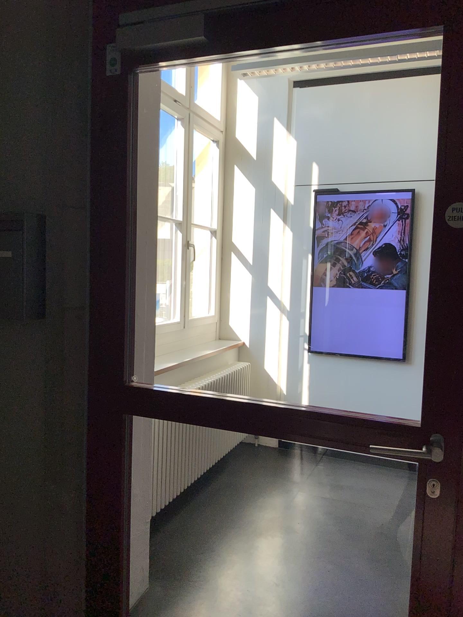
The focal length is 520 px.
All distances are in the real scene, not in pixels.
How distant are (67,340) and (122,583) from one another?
0.79 metres

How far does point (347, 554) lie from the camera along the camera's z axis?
2686 mm

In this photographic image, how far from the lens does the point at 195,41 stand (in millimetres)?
1400

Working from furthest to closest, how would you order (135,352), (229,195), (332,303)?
(229,195)
(332,303)
(135,352)

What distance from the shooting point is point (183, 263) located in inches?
161

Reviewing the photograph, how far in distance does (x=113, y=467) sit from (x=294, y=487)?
213cm

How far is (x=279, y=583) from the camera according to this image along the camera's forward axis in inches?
96.0

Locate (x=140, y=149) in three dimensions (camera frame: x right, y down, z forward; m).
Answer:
(-0.37, -0.63, 2.05)

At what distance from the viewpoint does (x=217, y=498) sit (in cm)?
328

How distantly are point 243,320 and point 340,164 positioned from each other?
1457 millimetres

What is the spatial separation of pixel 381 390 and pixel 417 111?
2.06 metres

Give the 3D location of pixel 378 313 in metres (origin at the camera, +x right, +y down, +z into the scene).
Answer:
(1.09, 0.05, 3.84)

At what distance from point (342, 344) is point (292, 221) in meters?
1.05

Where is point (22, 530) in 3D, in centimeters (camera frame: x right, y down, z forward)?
(-71, 75, 173)

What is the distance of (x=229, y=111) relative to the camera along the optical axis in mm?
4191

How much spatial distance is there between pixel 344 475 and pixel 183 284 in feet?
6.07

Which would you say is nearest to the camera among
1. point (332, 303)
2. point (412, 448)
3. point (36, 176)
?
point (412, 448)

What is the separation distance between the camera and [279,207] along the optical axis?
4133 mm

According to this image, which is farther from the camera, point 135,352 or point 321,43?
point 135,352

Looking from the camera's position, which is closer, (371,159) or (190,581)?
(190,581)

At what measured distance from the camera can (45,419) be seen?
161 centimetres

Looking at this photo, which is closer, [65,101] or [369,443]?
[369,443]

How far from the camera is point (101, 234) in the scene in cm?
158
